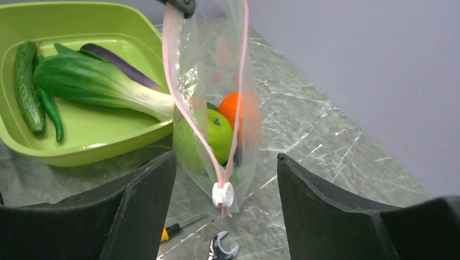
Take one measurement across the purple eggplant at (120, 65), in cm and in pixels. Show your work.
Real size ≈ 17.4 cm
Endpoints: (84, 44), (160, 88)
Size in the image = √((160 − 84)² + (88 − 44)²) = 88 px
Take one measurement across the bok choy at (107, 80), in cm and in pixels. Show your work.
Real size ≈ 7.3 cm
Endpoints: (99, 105), (113, 65)
Size in the image = √((113 − 99)² + (105 − 65)²) = 42 px
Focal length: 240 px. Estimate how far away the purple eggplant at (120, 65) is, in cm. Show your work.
Depth = focal length × real size ÷ size in the image = 240 × 17.4 ÷ 88 = 47.5 cm
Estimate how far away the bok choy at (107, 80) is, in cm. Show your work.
Depth = focal length × real size ÷ size in the image = 240 × 7.3 ÷ 42 = 41.7 cm
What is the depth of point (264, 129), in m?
0.528
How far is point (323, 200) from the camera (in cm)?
7.6
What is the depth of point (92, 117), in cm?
41.6
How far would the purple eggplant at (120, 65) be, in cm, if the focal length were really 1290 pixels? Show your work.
Depth = focal length × real size ÷ size in the image = 1290 × 17.4 ÷ 88 = 255.1 cm
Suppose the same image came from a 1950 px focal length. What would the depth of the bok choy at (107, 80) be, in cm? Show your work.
Depth = focal length × real size ÷ size in the image = 1950 × 7.3 ÷ 42 = 338.9 cm
